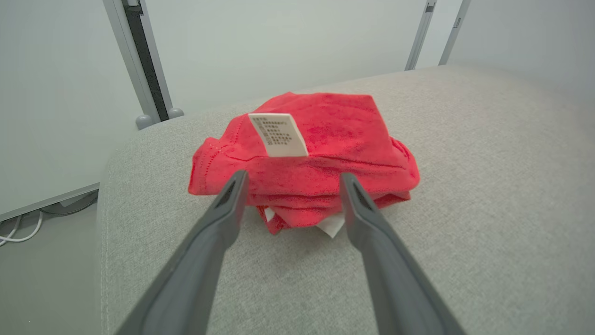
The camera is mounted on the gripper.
(1) Find the depth of the clothing @ (x=326, y=154). Roughly is fine.
Solution: 139 mm from the camera.
(2) Find the depth of the spot at pixel (x=533, y=249). Roughly is fine.
Solution: 200 mm from the camera.
(3) Find the depth of the spot at pixel (x=318, y=161). Roughly is fine.
Solution: 140 mm from the camera.
(4) Find the depth of the spot at pixel (x=58, y=271). Roughly is fine.
Solution: 512 mm from the camera.
(5) Find the depth of the spot at pixel (x=387, y=29). Roughly is fine.
Solution: 889 mm from the camera.
(6) Find the depth of the spot at pixel (x=527, y=16). Roughly is fine.
Solution: 655 mm from the camera.
(7) Which is nearer to the camera, would you say: the spot at pixel (x=408, y=208) or the spot at pixel (x=449, y=135)?
Solution: The spot at pixel (x=408, y=208) sits closer.
